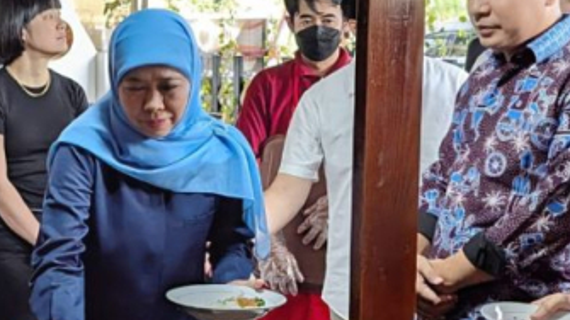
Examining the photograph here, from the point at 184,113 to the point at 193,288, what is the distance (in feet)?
1.07

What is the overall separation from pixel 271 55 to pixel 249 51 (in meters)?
0.13

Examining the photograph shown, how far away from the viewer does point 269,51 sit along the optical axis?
3112 millimetres

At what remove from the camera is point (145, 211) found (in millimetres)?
1760

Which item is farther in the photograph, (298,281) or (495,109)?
(298,281)

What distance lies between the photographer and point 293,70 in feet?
8.11

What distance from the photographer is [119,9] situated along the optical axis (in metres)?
2.77

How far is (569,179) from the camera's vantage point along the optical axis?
156cm

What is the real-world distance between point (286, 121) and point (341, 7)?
32 centimetres

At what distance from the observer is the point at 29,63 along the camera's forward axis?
2.36m

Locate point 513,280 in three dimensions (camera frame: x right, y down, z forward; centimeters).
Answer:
(38, 20, 162)

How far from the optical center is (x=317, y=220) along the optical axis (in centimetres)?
236

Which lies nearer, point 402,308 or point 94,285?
point 402,308

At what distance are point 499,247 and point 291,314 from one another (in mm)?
986

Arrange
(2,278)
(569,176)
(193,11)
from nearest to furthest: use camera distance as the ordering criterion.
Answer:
1. (569,176)
2. (2,278)
3. (193,11)

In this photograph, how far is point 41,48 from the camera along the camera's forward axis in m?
2.40

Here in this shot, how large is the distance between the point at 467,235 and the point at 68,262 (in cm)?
71

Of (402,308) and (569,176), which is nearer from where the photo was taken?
(402,308)

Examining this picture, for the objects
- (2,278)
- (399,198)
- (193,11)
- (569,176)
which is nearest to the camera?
(399,198)

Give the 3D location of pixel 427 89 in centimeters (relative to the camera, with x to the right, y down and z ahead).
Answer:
(31, -15, 213)

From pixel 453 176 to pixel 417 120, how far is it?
826mm

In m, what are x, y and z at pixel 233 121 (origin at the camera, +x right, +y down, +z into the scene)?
(-0.15, -0.11, 2.92)

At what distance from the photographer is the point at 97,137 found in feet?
5.83
